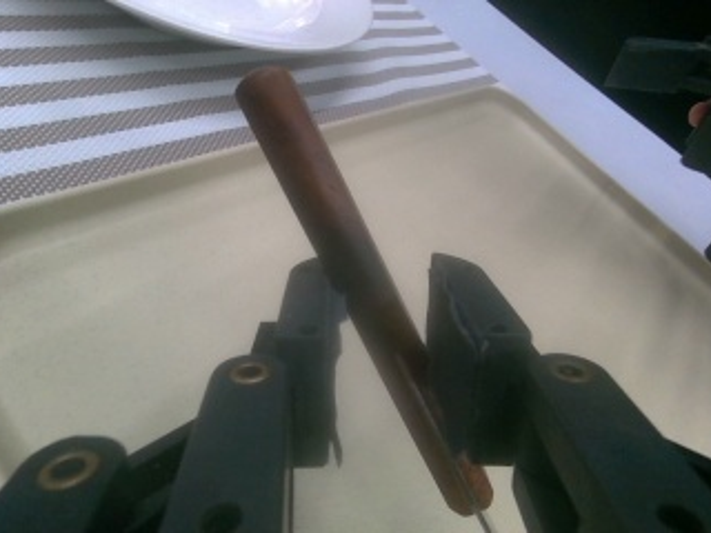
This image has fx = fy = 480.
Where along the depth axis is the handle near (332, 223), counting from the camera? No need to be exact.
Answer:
About 9 centimetres
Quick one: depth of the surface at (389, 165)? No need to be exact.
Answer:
About 26 centimetres
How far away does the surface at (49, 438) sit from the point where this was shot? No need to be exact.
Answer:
About 12 centimetres
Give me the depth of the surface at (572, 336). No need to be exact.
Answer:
About 24 centimetres
